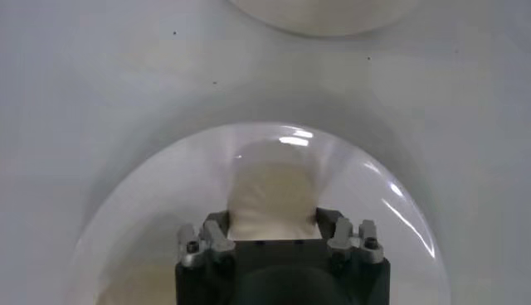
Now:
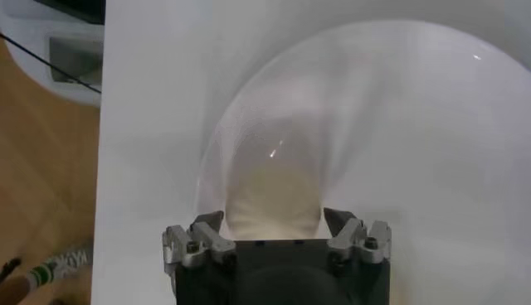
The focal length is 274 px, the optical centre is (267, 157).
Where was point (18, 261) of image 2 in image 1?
out of view
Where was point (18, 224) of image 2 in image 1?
out of view
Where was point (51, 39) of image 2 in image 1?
out of view
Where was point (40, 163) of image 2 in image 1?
out of view
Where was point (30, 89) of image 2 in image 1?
out of view
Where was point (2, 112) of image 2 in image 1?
out of view
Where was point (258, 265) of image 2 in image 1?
on the gripper
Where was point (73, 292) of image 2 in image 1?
out of view
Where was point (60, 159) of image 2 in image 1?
out of view
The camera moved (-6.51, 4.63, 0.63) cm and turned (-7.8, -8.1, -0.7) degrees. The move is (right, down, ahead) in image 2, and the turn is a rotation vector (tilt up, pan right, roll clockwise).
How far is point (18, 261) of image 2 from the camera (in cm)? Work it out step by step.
Same point in image 1: out of view, so can't triangulate
Depth by eye ≈ 106.8 cm
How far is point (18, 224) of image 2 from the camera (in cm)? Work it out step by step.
Same point in image 1: out of view, so can't triangulate
Depth by eye ≈ 105.6 cm
